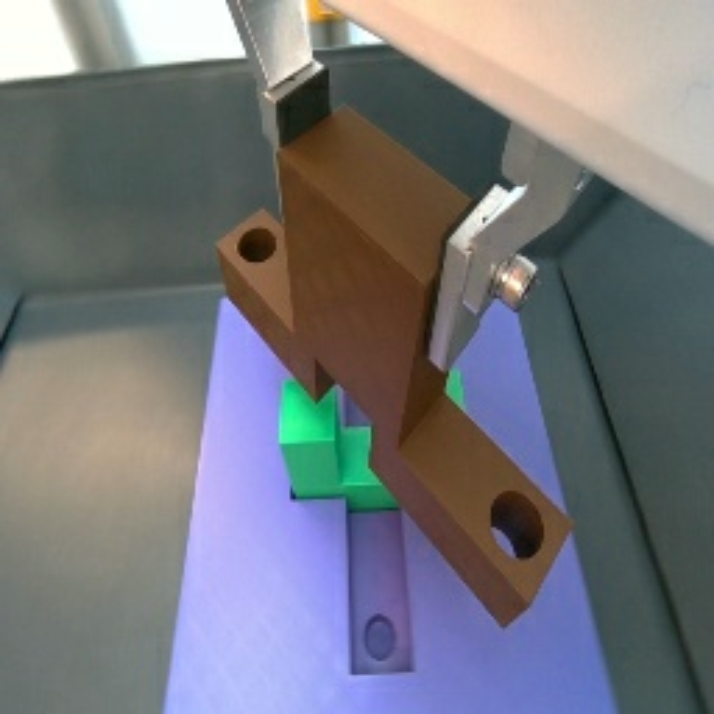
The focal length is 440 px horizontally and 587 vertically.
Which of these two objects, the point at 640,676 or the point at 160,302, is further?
the point at 160,302

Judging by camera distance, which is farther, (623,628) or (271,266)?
(623,628)

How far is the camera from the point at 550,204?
0.093 metres

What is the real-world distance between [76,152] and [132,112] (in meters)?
0.059

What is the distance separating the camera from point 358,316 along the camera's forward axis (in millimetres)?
145

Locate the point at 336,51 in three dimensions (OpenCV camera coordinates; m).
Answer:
(-0.010, -0.177, 0.335)

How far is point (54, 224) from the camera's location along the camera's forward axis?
0.397 meters

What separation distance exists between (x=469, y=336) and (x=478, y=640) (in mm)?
159

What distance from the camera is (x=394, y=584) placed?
0.873 ft

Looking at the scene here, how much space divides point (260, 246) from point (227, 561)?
140 millimetres

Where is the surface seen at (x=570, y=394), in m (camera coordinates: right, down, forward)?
(0.182, 0.024, 0.357)

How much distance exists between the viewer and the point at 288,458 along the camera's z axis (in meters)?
0.240

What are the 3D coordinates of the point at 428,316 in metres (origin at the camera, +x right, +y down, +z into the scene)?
(0.023, -0.009, 0.125)

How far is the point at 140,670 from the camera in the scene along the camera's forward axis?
0.925ft

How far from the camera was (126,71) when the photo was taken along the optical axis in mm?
337

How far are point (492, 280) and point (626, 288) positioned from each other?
0.311 metres

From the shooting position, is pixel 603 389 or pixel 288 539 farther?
pixel 603 389

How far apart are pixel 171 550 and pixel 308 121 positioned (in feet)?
0.870

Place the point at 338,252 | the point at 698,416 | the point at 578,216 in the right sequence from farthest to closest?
the point at 578,216
the point at 698,416
the point at 338,252

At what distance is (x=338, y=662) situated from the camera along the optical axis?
0.756 ft

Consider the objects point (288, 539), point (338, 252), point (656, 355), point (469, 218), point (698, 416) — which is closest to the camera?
point (469, 218)

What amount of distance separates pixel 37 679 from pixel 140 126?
311mm

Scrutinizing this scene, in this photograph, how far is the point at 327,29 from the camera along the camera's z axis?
1.195 ft
